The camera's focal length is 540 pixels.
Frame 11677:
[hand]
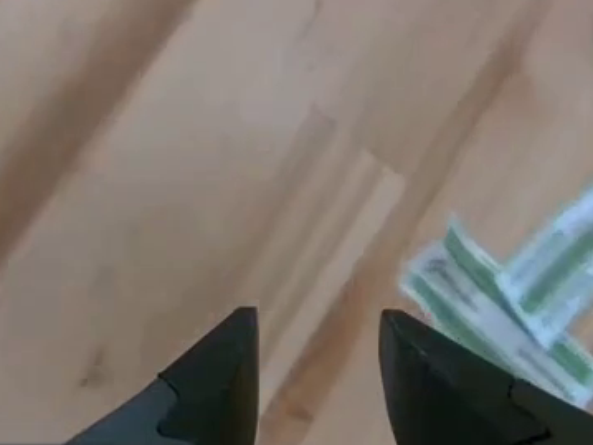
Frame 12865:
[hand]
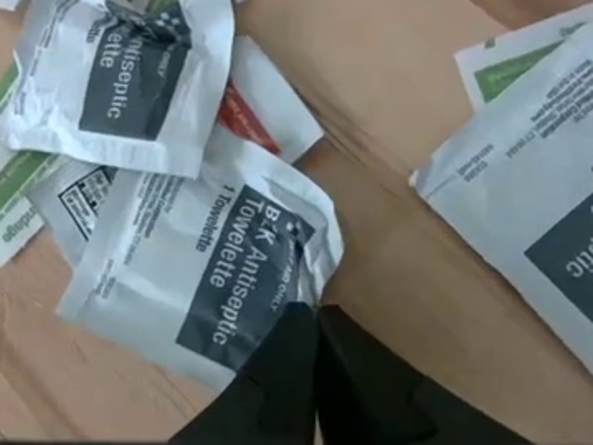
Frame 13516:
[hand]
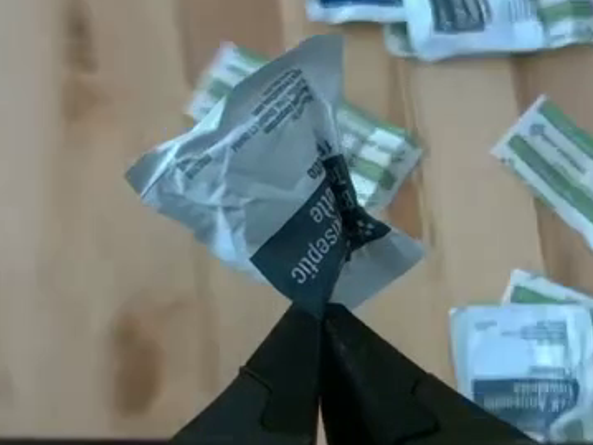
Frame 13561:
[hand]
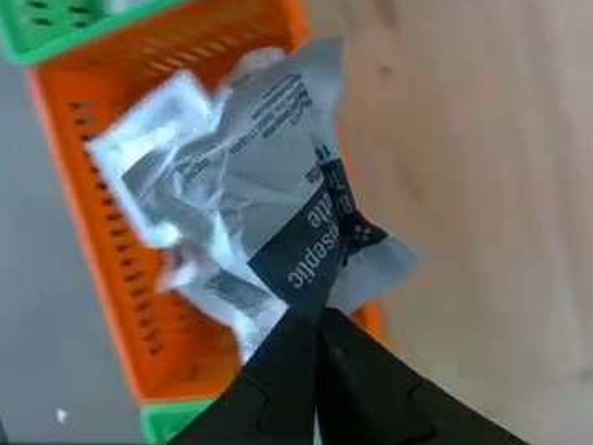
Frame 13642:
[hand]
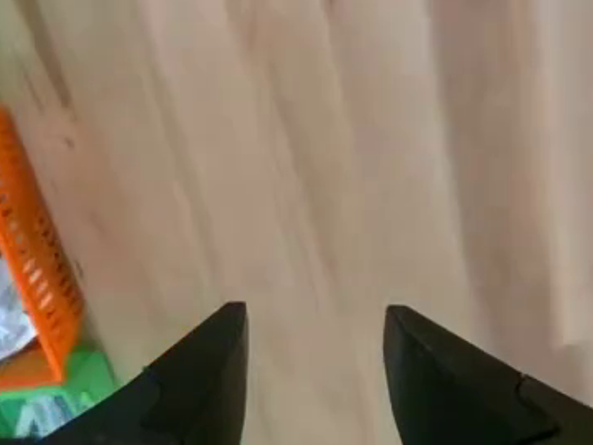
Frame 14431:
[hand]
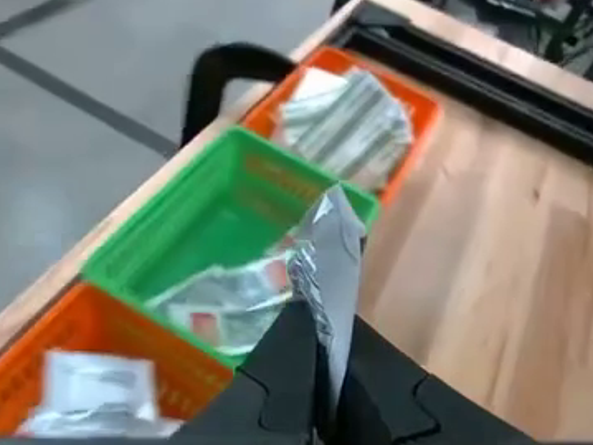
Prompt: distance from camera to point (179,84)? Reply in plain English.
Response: That's 1851 mm.

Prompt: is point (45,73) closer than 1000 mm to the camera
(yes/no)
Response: No

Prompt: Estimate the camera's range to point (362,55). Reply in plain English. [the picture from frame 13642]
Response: 248 mm.

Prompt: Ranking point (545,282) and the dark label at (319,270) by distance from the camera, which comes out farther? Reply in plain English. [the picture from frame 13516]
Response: Point (545,282) is deeper.

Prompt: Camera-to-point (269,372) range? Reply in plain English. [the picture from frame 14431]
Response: I'd say 74 mm.

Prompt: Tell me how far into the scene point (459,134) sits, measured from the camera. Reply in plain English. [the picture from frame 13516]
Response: Its depth is about 209 mm.

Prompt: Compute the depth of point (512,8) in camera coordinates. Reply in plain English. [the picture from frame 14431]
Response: Around 2376 mm.

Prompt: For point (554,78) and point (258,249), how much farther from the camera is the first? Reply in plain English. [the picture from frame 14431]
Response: Depth difference is 280 mm.

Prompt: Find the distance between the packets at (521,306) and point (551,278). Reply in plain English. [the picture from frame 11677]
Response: It comes to 15 mm.

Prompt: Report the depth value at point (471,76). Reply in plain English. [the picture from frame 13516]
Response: Looks like 213 mm.

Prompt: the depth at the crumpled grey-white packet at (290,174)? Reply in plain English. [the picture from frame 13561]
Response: It's 100 mm away.

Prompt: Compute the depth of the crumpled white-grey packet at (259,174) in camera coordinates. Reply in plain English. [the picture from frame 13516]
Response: Close to 97 mm.

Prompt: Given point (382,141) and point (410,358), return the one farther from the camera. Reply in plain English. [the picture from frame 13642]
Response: Point (382,141), it's more distant.

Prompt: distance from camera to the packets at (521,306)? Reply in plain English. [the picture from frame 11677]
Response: Looks like 185 mm.

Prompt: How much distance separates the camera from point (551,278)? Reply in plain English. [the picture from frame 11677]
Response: That's 189 mm.

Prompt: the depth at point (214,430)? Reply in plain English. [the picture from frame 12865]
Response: Depth: 59 mm.

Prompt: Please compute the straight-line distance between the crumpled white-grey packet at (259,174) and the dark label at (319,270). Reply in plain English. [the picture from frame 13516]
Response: 22 mm

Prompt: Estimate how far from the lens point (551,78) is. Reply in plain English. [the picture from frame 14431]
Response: Looks like 638 mm.

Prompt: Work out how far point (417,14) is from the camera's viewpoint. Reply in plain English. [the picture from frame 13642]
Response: Roughly 240 mm from the viewpoint.

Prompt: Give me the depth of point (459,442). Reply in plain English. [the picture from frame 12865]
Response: Close to 58 mm.

